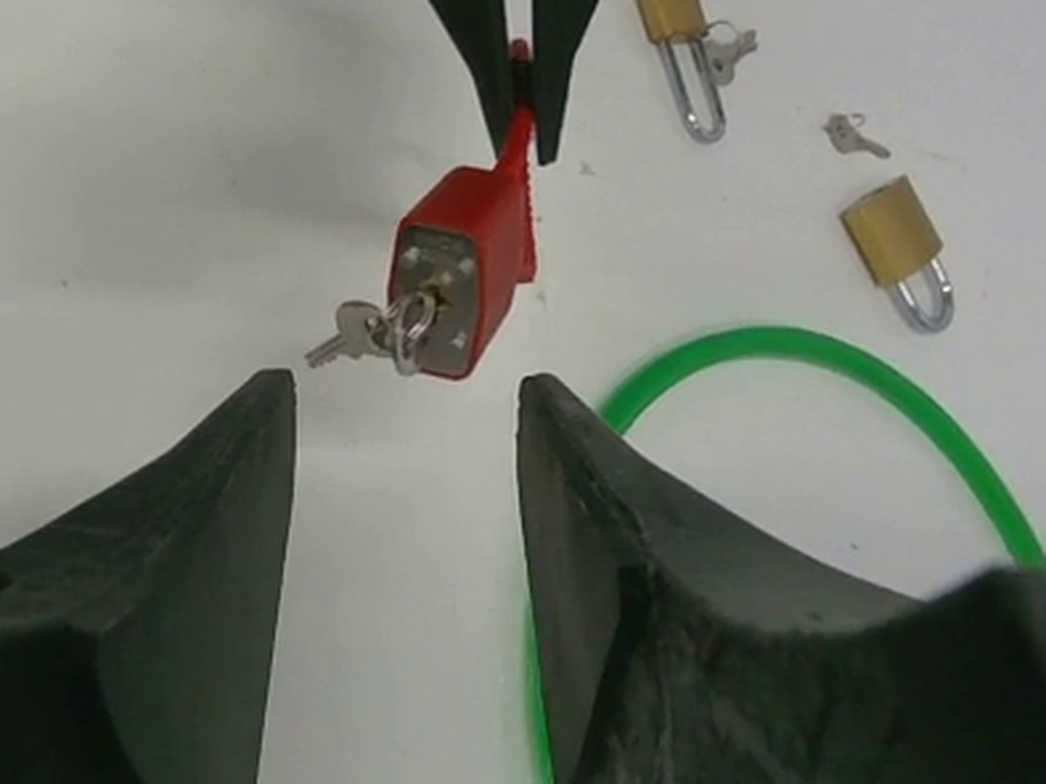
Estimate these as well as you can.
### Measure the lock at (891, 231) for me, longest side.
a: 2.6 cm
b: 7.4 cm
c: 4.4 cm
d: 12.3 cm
b

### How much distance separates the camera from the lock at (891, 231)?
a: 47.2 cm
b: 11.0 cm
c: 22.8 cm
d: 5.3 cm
a

